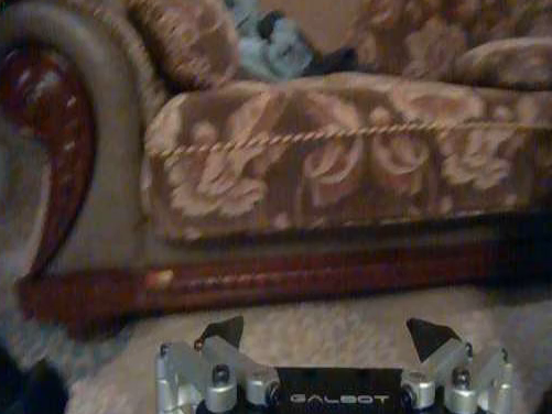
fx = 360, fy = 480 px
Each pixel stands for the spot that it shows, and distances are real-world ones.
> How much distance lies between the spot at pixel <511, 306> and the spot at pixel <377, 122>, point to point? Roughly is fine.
Just about 26 in.
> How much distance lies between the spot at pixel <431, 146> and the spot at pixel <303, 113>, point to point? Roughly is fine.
Just about 12 in.
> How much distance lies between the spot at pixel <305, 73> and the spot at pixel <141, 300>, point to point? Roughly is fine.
Just about 31 in.
